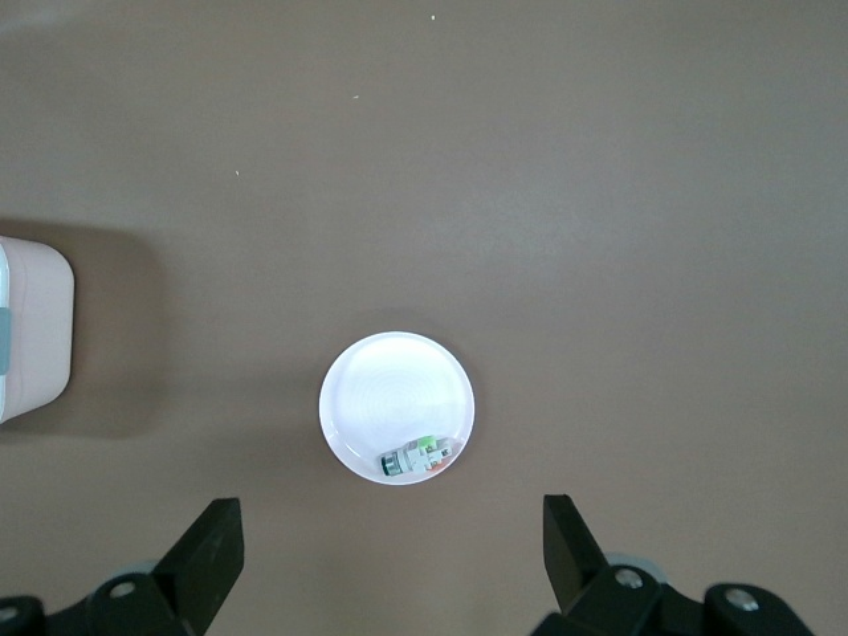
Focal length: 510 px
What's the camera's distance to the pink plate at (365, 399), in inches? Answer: Roughly 24.4 in
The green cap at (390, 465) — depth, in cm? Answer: Roughly 60.2 cm
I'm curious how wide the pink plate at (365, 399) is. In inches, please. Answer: Roughly 7.2 in
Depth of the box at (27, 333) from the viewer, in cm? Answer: Roughly 53.4 cm
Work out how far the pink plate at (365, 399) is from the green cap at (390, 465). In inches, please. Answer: Roughly 3.3 in
